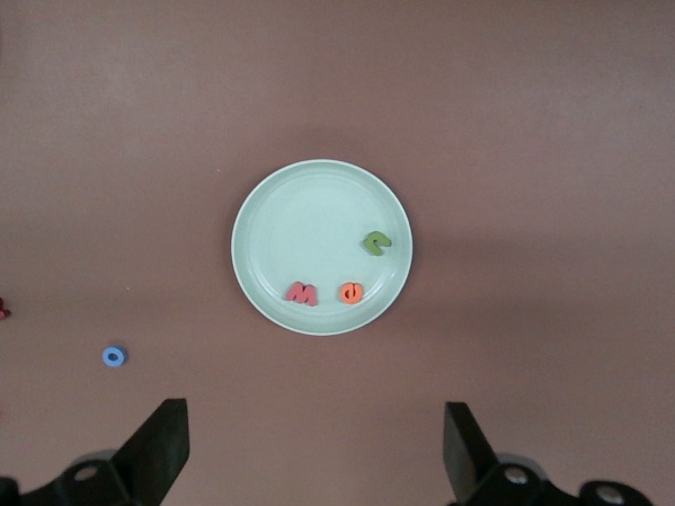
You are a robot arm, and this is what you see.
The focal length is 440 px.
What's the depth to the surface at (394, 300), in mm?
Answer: Roughly 521 millimetres.
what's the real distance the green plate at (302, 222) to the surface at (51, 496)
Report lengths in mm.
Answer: Roughly 400 millimetres in a straight line.
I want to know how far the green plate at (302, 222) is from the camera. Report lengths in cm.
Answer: Looks like 49.1 centimetres.
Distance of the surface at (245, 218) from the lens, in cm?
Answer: 47.3 centimetres.
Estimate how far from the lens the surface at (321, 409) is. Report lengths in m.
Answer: The camera is 0.554 metres from the surface at (321, 409).
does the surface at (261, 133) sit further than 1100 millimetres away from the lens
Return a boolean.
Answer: False
